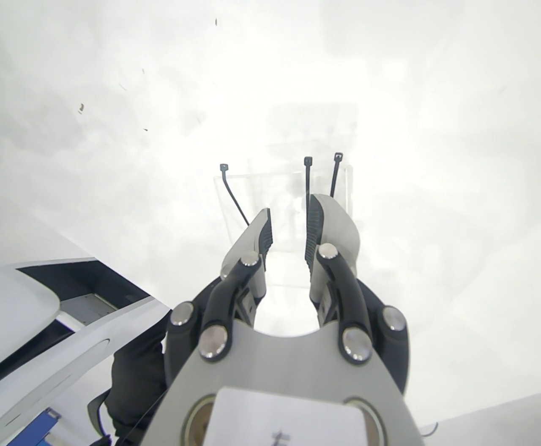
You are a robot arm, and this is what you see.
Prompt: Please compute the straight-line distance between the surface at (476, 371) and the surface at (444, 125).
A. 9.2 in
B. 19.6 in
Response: A

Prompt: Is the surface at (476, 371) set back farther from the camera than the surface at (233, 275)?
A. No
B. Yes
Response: B

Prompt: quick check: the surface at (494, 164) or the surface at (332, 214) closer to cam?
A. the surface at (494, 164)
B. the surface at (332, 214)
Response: B

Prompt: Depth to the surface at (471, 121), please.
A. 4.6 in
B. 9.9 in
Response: A

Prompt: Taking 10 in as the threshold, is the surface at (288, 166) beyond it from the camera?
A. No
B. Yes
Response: A

